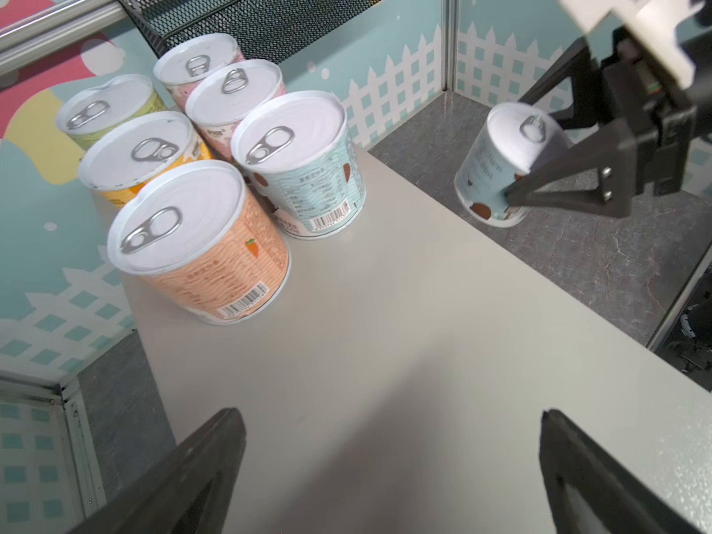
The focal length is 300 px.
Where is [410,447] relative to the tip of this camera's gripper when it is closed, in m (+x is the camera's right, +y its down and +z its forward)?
(0.017, 0.033, 0.049)

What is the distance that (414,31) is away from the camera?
735 millimetres

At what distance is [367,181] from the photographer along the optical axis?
24.1 centimetres

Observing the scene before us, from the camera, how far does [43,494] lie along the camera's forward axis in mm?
566

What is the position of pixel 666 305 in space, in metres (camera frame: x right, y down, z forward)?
(0.518, 0.061, 0.442)

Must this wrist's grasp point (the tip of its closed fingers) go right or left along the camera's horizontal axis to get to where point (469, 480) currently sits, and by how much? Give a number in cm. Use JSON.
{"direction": "right", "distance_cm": 4.2}

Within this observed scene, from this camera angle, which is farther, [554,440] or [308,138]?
[308,138]

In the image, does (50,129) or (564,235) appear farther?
(564,235)

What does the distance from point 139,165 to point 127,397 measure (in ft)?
1.84

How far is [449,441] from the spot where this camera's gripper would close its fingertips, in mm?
66

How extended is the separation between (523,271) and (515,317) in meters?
0.03

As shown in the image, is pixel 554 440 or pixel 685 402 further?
pixel 685 402

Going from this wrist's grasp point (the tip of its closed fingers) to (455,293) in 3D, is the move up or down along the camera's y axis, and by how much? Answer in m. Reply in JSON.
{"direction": "up", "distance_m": 0.033}

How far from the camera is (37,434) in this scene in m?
0.62

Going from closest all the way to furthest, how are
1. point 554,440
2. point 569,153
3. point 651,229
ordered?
1. point 554,440
2. point 569,153
3. point 651,229

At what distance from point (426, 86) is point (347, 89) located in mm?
294

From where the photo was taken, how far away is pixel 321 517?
0.462ft

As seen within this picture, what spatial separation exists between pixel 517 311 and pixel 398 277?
7.3 centimetres

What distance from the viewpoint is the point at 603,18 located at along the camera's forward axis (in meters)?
0.14

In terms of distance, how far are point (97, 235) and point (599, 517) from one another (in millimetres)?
738

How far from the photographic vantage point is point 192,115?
22.8 cm

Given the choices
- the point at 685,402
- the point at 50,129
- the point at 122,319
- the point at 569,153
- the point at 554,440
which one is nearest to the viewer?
the point at 554,440

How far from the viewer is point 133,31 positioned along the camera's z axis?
463 millimetres

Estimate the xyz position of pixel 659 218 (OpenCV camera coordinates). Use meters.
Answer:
(0.592, -0.088, 0.515)

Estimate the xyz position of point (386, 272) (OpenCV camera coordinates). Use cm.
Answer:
(2.1, 0.3, 19.6)

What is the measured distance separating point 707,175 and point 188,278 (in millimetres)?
890

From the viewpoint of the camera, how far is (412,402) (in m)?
0.15
